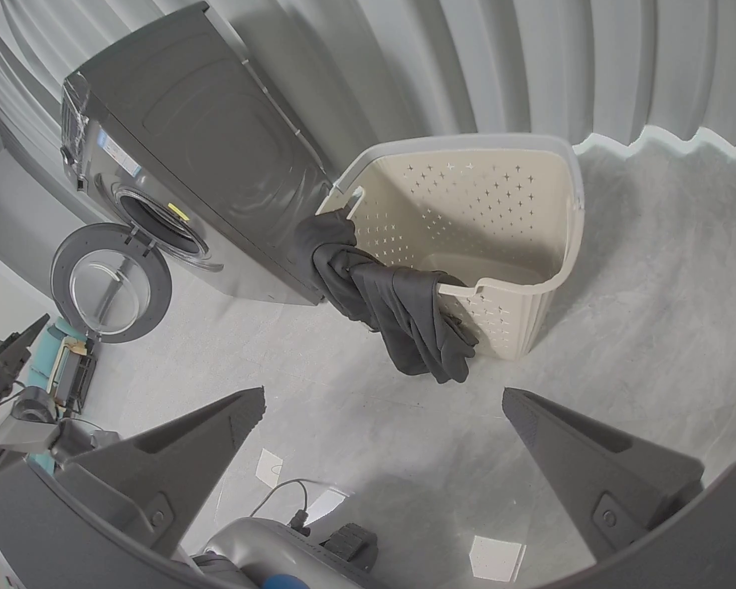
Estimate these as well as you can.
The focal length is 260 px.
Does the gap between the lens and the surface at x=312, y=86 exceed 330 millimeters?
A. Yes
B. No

A. Yes

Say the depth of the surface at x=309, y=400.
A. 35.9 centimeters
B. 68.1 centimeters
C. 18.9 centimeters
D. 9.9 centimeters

B. 68.1 centimeters

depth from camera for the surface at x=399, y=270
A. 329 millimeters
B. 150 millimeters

A. 329 millimeters

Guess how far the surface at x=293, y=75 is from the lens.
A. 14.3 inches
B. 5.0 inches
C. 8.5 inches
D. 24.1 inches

D. 24.1 inches

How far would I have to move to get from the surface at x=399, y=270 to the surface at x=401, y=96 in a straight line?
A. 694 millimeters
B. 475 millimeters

A. 694 millimeters

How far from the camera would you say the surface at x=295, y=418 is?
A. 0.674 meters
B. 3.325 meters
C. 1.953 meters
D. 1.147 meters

A. 0.674 meters

